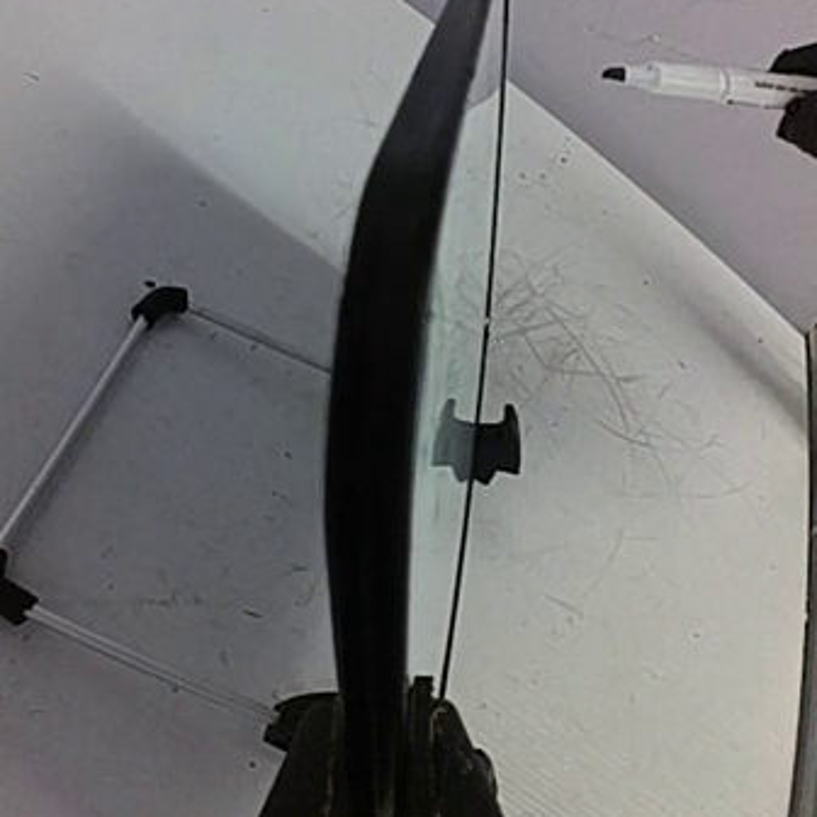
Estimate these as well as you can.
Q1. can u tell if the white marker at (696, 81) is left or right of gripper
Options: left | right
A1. right

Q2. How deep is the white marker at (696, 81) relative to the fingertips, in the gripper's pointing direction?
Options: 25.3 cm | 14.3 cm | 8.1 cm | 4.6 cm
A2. 14.3 cm

